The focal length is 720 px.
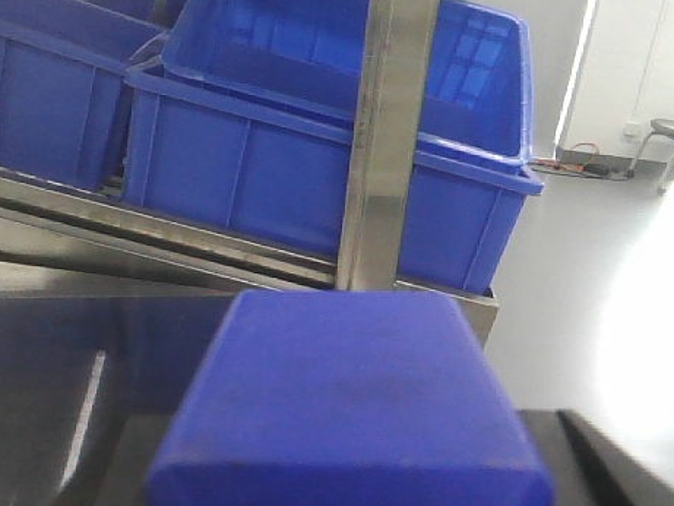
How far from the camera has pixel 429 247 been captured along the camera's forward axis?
85.8cm

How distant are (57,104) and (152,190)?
0.503ft

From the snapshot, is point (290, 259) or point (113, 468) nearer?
point (113, 468)

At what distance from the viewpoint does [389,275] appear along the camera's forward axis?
2.579 feet

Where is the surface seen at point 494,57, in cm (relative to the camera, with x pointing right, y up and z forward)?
(23.0, 28.6, 106.4)

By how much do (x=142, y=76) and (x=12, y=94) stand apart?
176 mm

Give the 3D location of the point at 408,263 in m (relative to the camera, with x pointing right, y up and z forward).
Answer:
(0.085, -0.013, 0.865)

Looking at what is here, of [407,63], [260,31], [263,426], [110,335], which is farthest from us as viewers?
[260,31]

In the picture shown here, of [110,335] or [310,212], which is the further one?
[310,212]

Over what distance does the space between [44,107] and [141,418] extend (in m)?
0.839

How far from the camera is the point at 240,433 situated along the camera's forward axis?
0.252ft

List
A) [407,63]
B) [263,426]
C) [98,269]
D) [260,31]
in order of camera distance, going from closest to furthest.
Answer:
[263,426], [407,63], [98,269], [260,31]

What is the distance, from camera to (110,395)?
22.47 inches

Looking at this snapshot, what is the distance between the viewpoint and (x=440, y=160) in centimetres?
79.7

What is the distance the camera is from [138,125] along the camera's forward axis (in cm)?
81.0

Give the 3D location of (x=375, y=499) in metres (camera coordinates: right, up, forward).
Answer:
(0.004, -0.024, 0.070)

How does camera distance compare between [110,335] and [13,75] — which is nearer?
[110,335]

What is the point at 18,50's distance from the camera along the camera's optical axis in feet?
2.721

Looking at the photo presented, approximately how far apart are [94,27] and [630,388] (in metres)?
1.801

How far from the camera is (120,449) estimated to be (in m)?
0.096

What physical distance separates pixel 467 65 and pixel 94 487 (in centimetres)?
106.2

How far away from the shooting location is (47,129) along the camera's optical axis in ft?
2.836

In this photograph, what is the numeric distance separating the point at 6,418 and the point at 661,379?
2.127m
